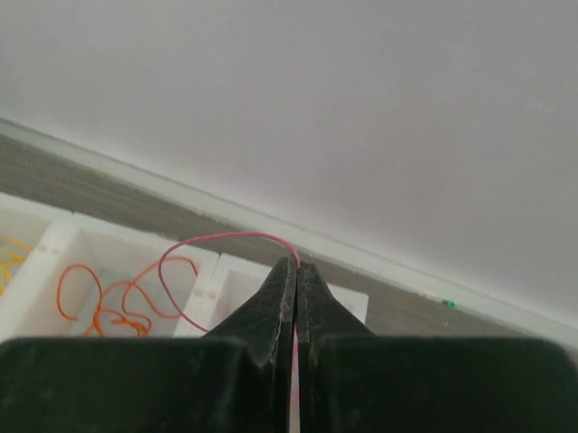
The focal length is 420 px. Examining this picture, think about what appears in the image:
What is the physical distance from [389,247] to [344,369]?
0.415 meters

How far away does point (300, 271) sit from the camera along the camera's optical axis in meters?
0.130

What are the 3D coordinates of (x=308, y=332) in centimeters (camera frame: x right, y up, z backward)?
(0.4, -2.3, -8.2)

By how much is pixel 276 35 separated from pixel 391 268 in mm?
267

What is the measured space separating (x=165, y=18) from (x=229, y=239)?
20.6 centimetres

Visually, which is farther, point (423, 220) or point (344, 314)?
point (423, 220)

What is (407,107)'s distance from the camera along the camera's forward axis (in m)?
0.298

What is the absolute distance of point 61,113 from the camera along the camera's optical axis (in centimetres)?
44.7

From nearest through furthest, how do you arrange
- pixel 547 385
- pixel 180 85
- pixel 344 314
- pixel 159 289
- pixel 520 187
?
pixel 547 385 < pixel 344 314 < pixel 520 187 < pixel 180 85 < pixel 159 289

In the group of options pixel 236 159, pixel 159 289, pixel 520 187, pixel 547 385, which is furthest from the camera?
pixel 236 159

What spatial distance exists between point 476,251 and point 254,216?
0.754 feet

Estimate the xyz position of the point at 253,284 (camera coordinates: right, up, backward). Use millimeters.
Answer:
(-28, -54, -330)

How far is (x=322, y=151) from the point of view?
1.181 ft

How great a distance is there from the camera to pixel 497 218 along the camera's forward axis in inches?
13.78

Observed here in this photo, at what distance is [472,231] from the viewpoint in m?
0.373

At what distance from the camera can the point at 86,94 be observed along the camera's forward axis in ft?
1.339

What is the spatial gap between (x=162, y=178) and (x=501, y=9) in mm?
363

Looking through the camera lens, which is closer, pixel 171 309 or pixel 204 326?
pixel 204 326

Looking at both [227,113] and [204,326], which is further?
[227,113]

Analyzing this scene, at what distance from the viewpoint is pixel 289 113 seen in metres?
0.339

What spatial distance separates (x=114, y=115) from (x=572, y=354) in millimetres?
515

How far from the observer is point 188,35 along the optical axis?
0.314 meters

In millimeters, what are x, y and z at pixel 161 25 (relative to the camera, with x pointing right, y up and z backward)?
(-95, 143, -316)
